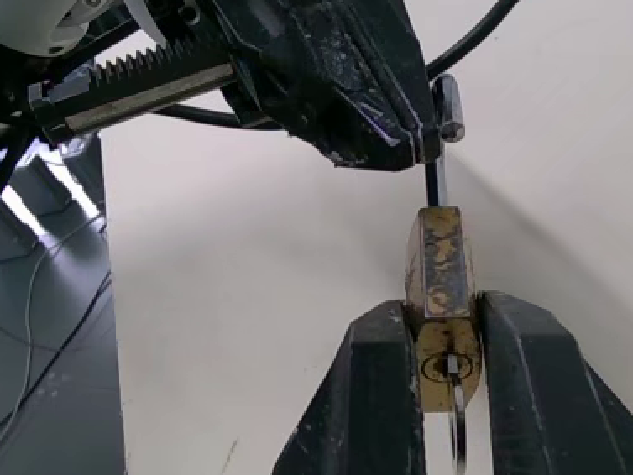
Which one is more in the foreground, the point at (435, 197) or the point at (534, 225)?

point at (435, 197)

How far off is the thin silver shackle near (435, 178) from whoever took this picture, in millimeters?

111

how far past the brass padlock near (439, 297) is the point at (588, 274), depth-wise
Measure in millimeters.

154

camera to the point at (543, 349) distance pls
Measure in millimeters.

74

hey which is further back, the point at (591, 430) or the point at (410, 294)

point at (410, 294)

